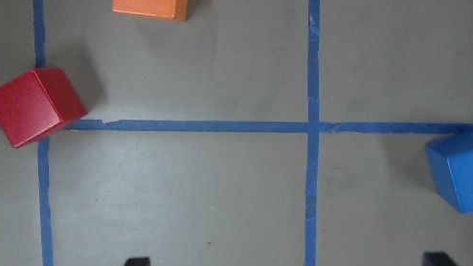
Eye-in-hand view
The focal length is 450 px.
Does shifting the gripper rightward move it away from the blue block located at (471,164)? Yes or no? No
Taking the red block located at (34,104) as the fixed target, in which direction, right or left, must the blue block located at (471,164) travel within the frame? Left
In the image, is the red block located at (34,104) down or up with respect to the blue block located at (471,164)? Up
